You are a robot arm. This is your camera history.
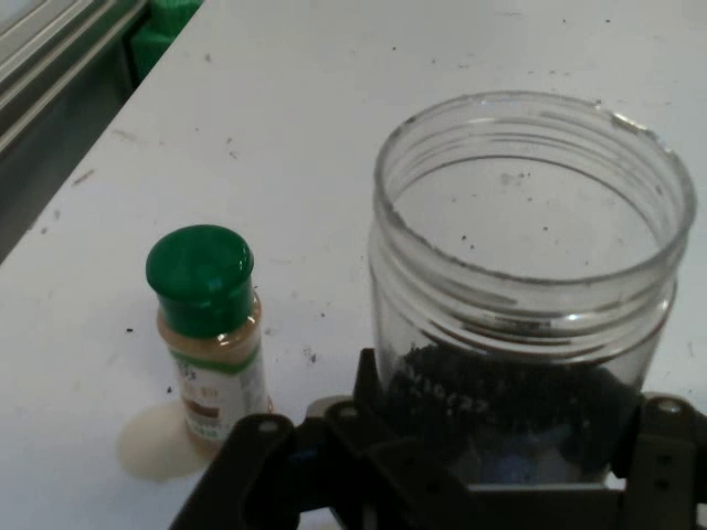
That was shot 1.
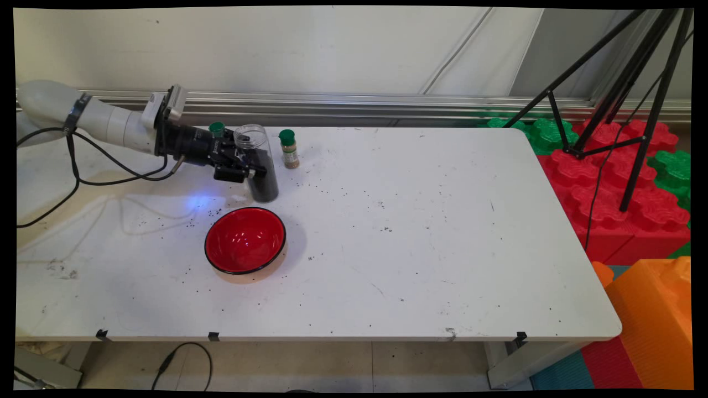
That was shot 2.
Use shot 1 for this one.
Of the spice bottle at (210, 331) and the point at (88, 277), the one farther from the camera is the point at (88, 277).
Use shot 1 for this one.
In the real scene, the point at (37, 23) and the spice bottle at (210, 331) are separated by 542 millimetres, point to point.
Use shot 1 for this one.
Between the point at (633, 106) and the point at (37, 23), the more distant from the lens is the point at (37, 23).
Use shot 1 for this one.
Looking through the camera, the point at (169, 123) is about 490 millimetres away.
